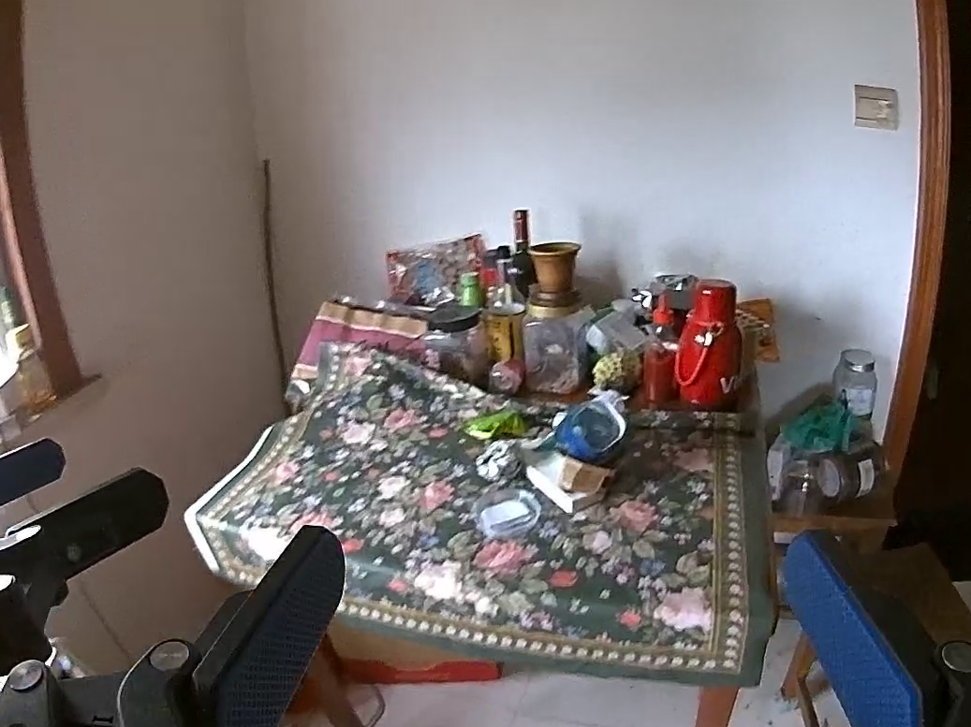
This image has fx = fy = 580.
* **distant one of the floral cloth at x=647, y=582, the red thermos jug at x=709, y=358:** the red thermos jug
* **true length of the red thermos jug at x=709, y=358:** 19.5cm
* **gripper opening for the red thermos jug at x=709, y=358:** 9.4cm
